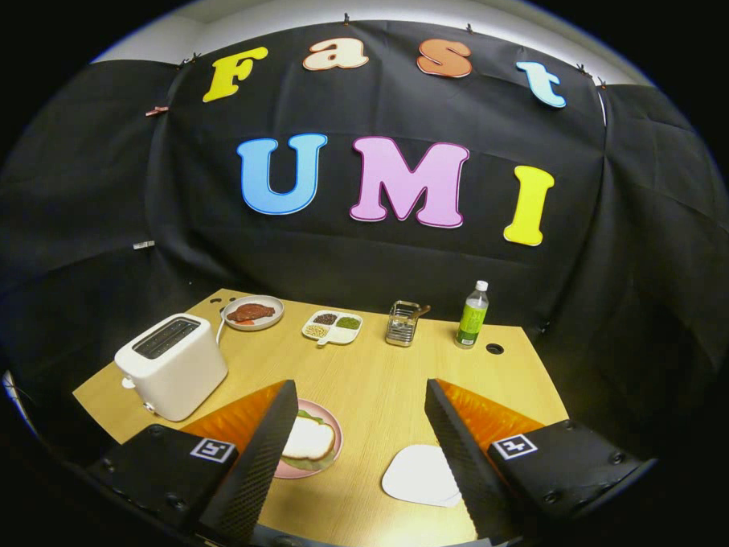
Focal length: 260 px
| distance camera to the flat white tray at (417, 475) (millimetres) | 284 |
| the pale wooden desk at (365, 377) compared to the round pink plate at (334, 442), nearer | round pink plate |
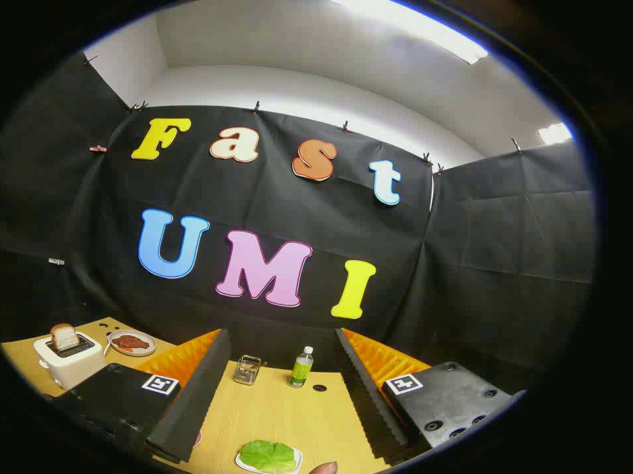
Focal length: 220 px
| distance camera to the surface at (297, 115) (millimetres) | 1010 |
